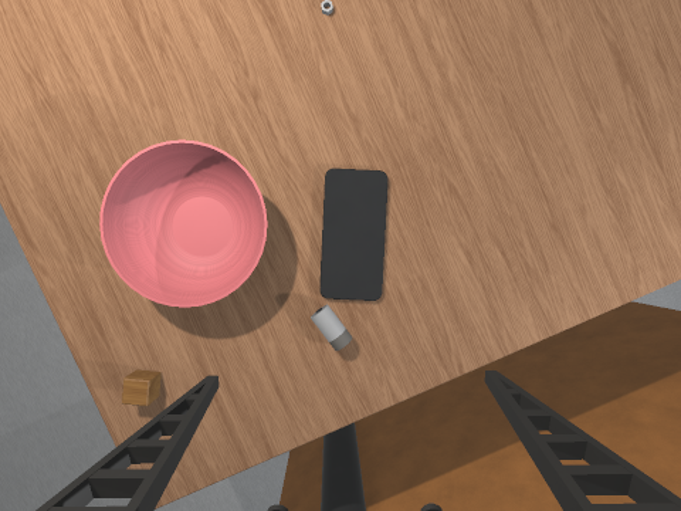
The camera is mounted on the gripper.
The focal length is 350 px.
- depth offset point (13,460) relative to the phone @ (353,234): 619 mm.
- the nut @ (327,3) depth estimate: 415 mm.
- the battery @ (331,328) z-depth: 407 mm.
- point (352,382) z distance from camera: 436 mm.
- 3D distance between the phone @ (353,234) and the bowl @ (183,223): 206 mm.
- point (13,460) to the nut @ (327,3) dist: 1476 mm.
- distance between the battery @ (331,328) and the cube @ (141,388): 229 mm.
